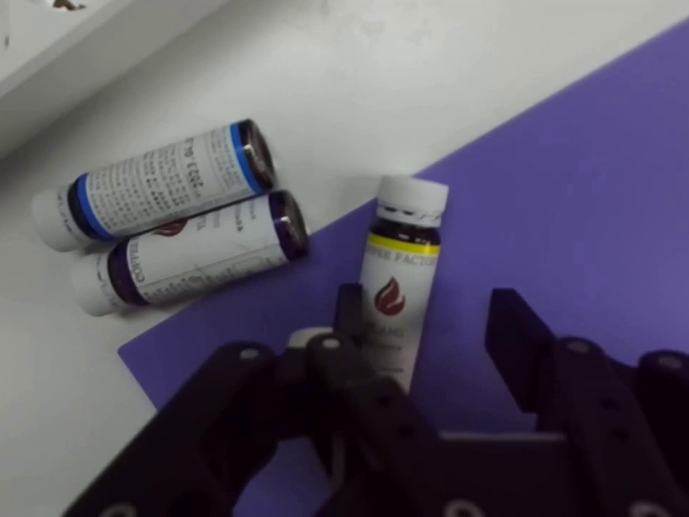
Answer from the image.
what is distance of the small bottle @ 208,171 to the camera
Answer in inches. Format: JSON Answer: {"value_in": 6.4}
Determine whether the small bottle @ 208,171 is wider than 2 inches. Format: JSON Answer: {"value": false}
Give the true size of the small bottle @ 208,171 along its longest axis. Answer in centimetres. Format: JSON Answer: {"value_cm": 8.0}
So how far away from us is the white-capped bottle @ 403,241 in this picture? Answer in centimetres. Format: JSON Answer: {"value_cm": 16.1}
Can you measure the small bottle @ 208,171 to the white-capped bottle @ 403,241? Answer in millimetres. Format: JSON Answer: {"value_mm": 64}
